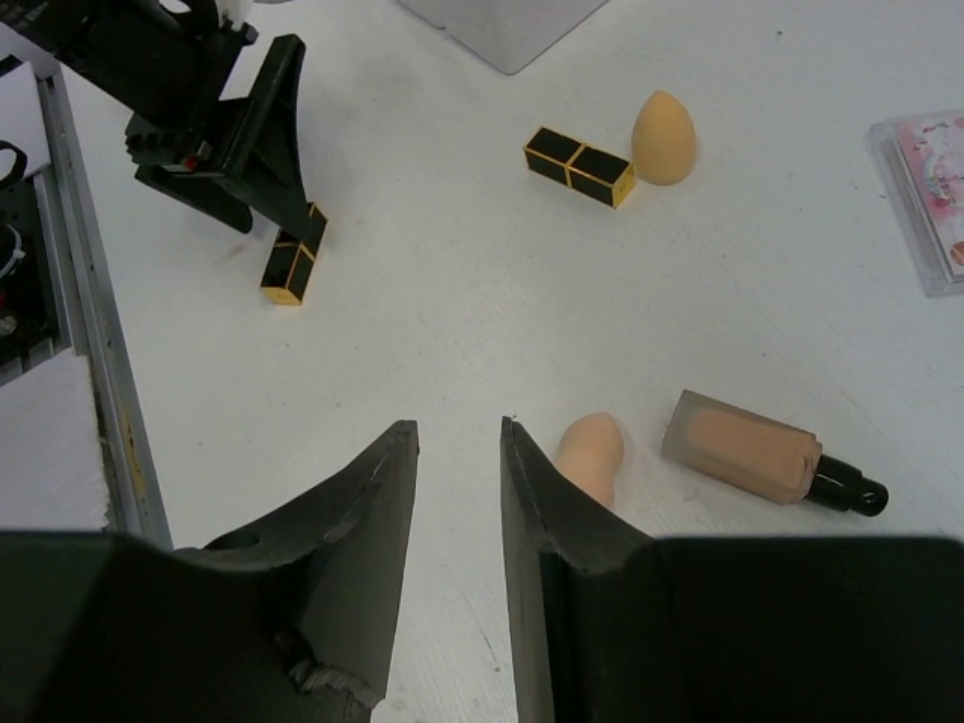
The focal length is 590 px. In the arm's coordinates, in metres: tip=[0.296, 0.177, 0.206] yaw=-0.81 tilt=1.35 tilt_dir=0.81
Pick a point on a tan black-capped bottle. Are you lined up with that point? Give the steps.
Tan black-capped bottle: at (753, 449)
Where the gripper would land if lowered vertically: (548, 555)
Error right in the image ≈ 0.104 m
Error up in the image ≈ 0.040 m
Image right, in the arm's axes = (cos(yaw), sin(yaw)) = (cos(-0.81), sin(-0.81)) = (0.689, -0.724)
Image up, in the arm's axes = (-sin(yaw), cos(yaw)) = (0.724, 0.689)
Move = error right × image right + error up × image up = 0.104 × (0.689, -0.724) + 0.040 × (0.724, 0.689) = (0.101, -0.048) m
Target = tip + move = (0.296, 0.177) + (0.101, -0.048) = (0.397, 0.129) m
Length of the move = √(0.101² + (-0.048)²) = 0.112 m
Lined up (within 0.02 m)? 0.112 ≥ 0.02, so no
